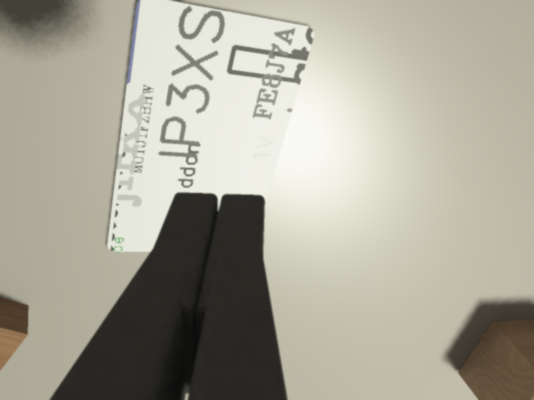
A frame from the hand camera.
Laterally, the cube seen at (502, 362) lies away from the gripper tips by 5.4 in to the right.
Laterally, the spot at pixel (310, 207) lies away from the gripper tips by 1.0 in to the right.
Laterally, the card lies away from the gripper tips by 0.4 in to the left.
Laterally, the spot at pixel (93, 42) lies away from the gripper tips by 1.5 in to the left.
